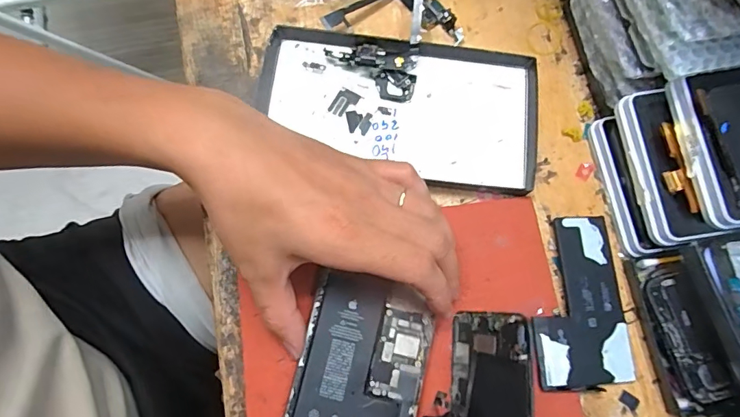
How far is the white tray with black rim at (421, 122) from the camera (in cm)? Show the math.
Edges: (256, 91), (537, 128)
True size ≈ 20.1 cm
Size in the image = √((537 − 256)² + (128 − 91)²) = 283 px
Focal length ≈ 460 px
Distance = focal length × true size ÷ size in the image = 460 × 20.1 ÷ 283 = 32.7 cm
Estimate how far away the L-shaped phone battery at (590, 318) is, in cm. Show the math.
Edges: (557, 218), (589, 389)
True size ≈ 11.2 cm
Size in the image = √((589 − 557)² + (389 − 218)²) = 174 px
Distance = focal length × true size ÷ size in the image = 460 × 11.2 ÷ 174 = 29.6 cm
